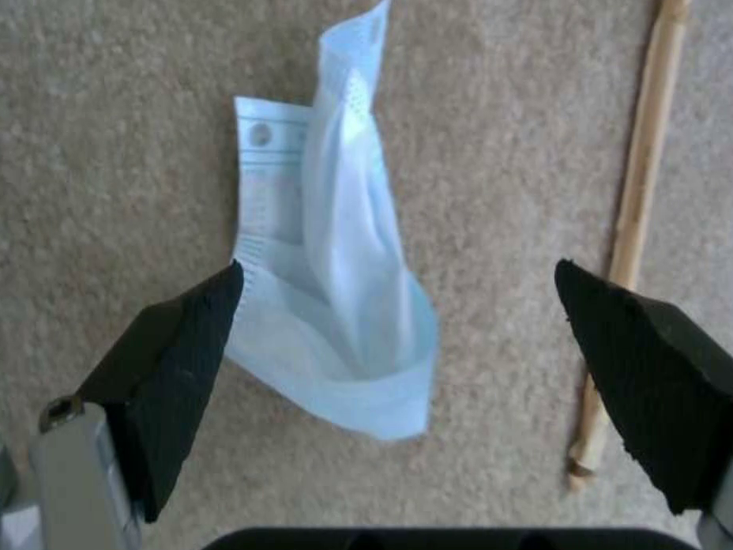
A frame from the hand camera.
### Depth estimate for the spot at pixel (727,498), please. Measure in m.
Approximately 0.071 m

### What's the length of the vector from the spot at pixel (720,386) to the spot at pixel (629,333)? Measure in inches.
Approximately 0.8 in

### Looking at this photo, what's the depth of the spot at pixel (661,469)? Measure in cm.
Approximately 8.4 cm

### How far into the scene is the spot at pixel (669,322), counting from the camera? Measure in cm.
Approximately 8.7 cm

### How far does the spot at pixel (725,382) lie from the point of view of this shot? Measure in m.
Approximately 0.073 m

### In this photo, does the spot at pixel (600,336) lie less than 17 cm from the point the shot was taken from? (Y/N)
Y

